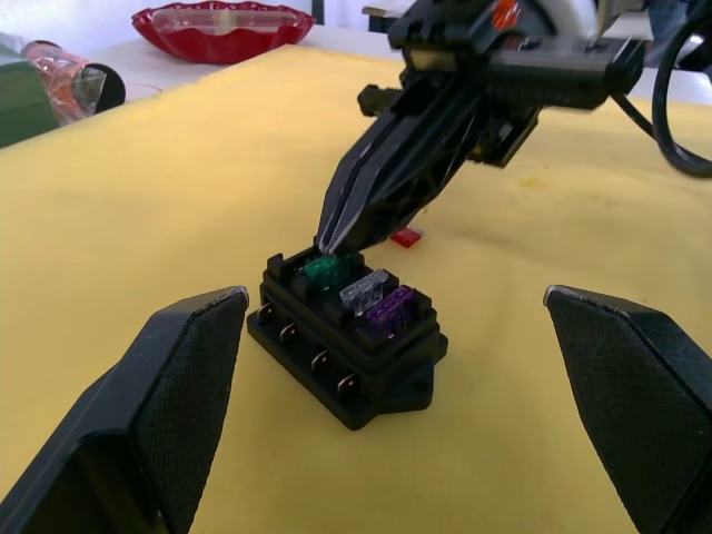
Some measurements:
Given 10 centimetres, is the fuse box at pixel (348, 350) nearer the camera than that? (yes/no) No
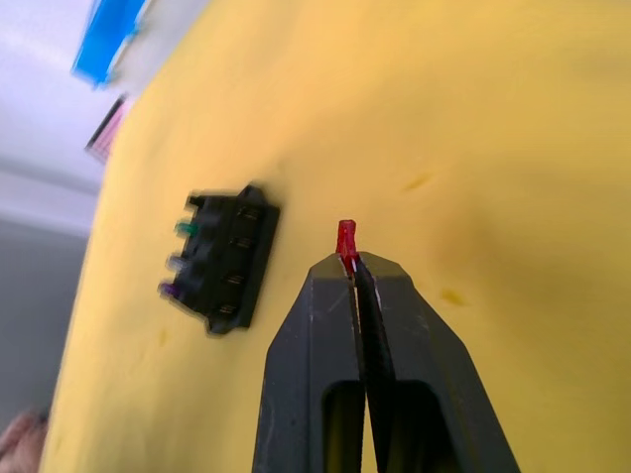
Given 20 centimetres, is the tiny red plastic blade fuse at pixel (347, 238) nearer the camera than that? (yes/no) Yes
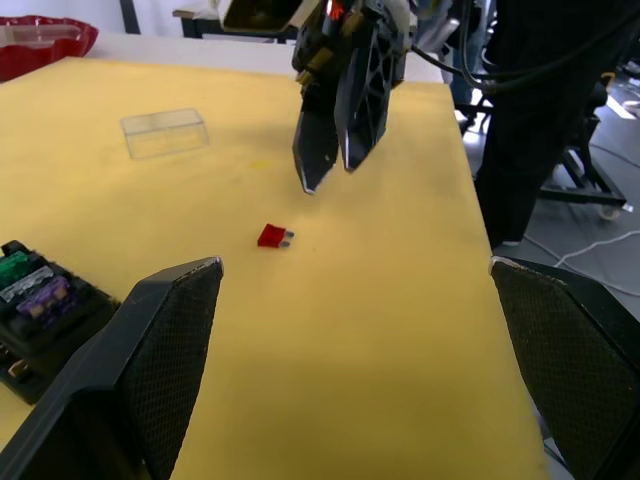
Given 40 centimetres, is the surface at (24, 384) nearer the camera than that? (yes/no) Yes
